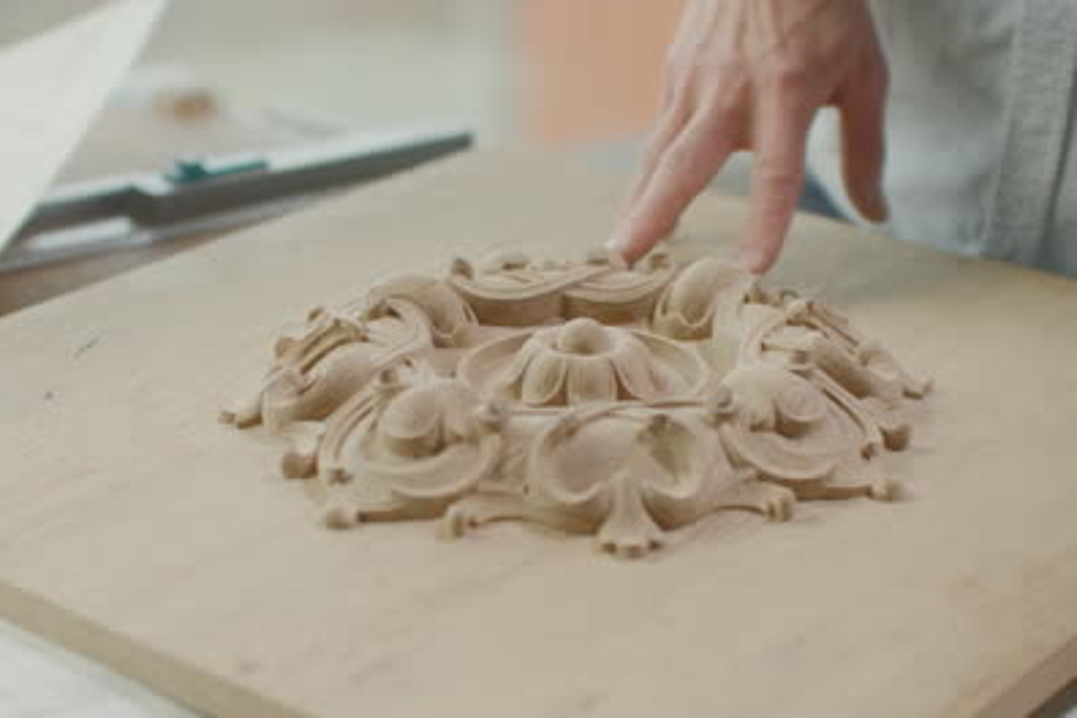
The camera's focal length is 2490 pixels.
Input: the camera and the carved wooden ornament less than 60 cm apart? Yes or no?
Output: No
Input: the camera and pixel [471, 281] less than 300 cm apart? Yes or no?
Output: Yes
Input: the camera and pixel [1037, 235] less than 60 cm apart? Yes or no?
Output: No
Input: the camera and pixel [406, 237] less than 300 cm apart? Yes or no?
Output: Yes
